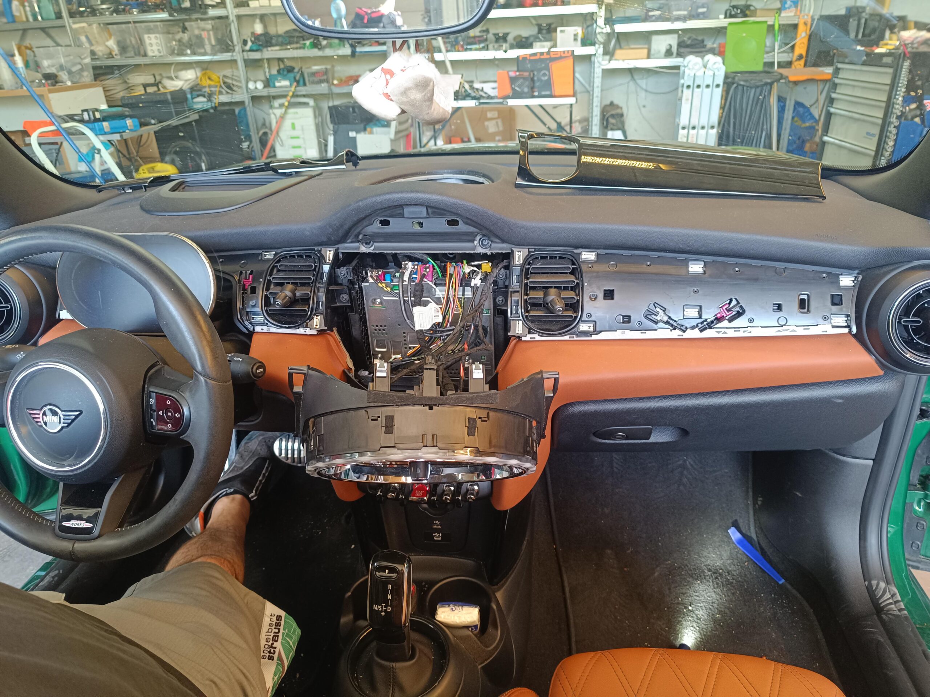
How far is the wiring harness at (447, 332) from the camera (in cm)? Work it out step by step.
Edge pixels: (448, 262), (448, 392)
Real size: about 18.1 cm
Apparent size = 392 - 262 = 130 px
Focal length: about 640 px
Depth = focal length * real size / apparent size = 640 * 18.1 / 130 = 89.1 cm
